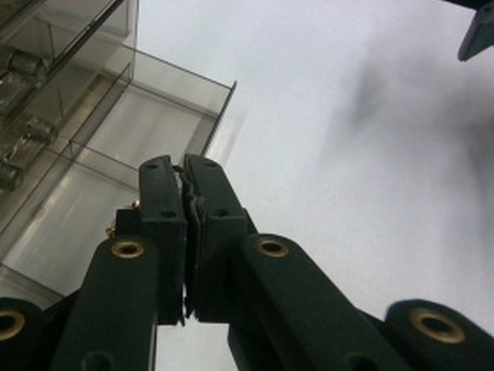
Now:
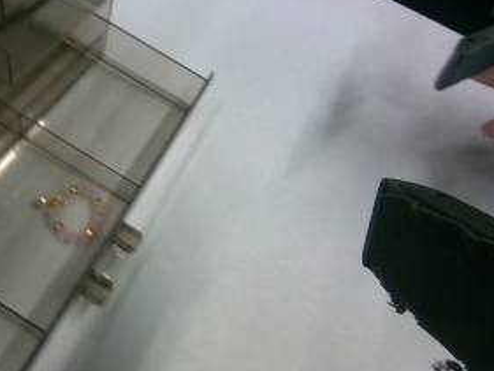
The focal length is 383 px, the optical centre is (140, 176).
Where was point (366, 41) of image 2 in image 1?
[380, 30]
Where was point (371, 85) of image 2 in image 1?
[391, 70]
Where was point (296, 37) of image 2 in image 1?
[310, 37]
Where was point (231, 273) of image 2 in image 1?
hidden
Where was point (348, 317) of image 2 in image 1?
[401, 291]
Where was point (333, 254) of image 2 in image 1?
[376, 234]
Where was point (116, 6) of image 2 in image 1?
[140, 35]
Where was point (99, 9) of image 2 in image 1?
[126, 40]
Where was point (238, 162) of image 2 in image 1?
[271, 160]
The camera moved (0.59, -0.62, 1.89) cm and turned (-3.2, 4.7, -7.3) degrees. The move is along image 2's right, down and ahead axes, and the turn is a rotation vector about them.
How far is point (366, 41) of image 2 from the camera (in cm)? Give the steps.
Match in image 1: (380, 30)
Lens distortion: small
Corrected for the turn = (380, 30) rotated by (3.2, -4.7, 7.3) degrees = (360, 42)
Shift in x = 360 − 366 = -6 px, too small to triangulate
Estimated depth ≈ 30.2 cm
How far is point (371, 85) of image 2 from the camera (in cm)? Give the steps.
Match in image 1: (391, 70)
Lens distortion: small
Corrected for the turn = (391, 70) rotated by (3.2, -4.7, 7.3) degrees = (364, 82)
Shift in x = 364 − 371 = -7 px, too small to triangulate
Estimated depth ≈ 27.5 cm
